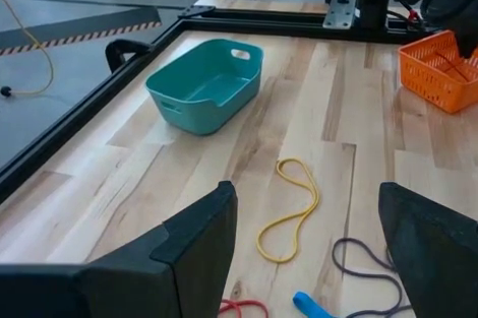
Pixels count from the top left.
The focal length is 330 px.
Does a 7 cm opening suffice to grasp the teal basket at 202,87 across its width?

no

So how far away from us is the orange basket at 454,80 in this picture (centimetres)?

39.9

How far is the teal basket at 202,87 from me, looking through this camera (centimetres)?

49.9

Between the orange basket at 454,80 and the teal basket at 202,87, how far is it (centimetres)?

34.3

